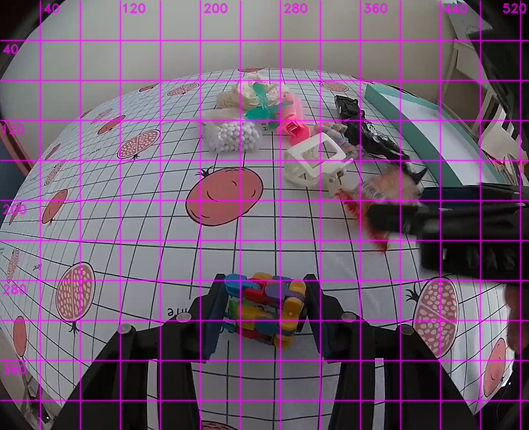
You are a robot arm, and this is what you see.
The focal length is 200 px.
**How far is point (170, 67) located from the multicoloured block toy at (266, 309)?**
68.8 cm

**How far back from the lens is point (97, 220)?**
16.3 cm

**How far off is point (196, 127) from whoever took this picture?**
23.7 cm

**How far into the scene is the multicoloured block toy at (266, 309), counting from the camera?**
9.7 cm

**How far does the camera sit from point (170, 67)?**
42.7 cm

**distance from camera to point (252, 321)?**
9.2 cm

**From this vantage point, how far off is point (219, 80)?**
35.1 cm

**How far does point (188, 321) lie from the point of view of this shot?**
7.2 cm

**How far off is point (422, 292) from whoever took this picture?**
11.7 cm

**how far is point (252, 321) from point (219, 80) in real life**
45.8 cm

